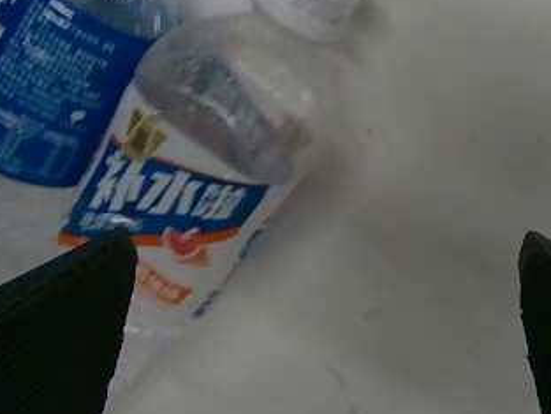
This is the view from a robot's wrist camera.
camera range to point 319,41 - 8.3 in.
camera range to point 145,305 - 9.8 in.
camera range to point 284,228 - 11.5 in.
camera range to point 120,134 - 8.9 in.
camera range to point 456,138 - 9.8 in.
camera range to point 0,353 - 3.9 in.
